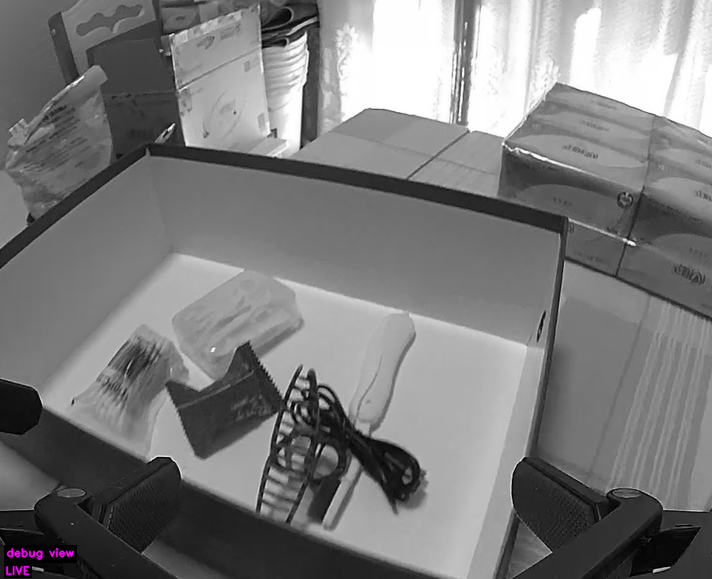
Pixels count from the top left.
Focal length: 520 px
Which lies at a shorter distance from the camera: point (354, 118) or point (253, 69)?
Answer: point (354, 118)
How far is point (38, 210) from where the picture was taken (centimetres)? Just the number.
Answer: 99.1
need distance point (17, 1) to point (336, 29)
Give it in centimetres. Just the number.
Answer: 104.7
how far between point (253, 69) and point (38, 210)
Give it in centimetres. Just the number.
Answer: 68.3
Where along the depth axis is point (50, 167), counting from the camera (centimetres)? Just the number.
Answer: 99.5
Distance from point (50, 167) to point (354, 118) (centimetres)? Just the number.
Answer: 72.1
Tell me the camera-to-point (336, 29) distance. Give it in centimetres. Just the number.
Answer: 156.7
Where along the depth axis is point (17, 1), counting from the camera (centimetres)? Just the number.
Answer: 121.1
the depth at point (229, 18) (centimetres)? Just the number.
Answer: 117.0
